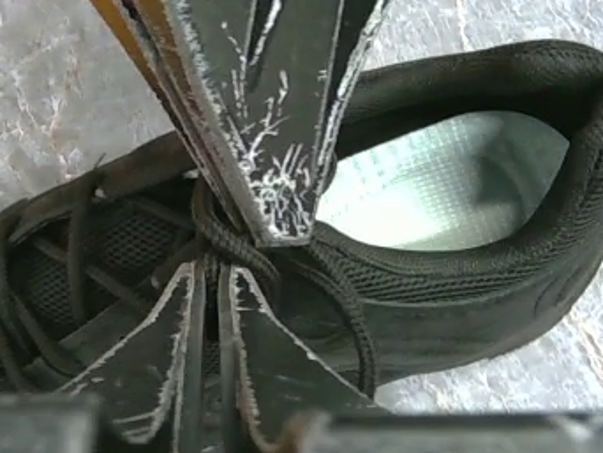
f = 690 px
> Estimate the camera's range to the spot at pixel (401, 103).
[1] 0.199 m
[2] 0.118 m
[1]
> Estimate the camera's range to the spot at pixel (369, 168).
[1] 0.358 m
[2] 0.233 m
[2]
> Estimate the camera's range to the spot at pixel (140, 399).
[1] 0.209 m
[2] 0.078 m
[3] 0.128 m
[2]
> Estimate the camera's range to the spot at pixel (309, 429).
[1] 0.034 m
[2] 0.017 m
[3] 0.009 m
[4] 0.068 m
[1]
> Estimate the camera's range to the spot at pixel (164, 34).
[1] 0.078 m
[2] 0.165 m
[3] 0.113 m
[3]
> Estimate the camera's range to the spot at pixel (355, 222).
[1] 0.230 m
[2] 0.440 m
[1]
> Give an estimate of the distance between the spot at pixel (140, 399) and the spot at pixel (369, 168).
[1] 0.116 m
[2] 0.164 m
[2]
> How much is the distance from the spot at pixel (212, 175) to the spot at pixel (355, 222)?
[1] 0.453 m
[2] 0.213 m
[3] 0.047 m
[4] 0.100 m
[4]
